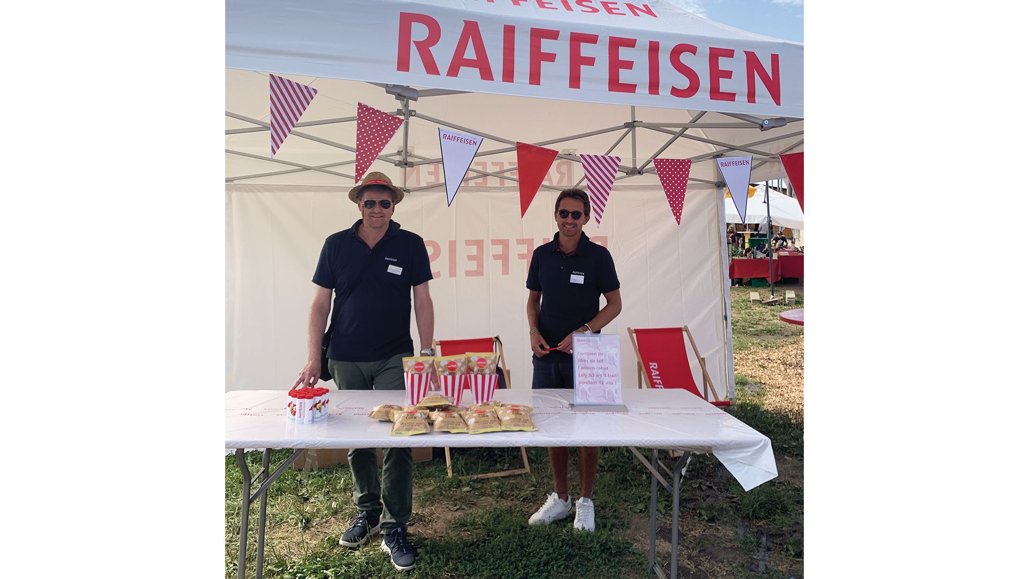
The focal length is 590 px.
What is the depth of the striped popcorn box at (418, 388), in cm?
235.7
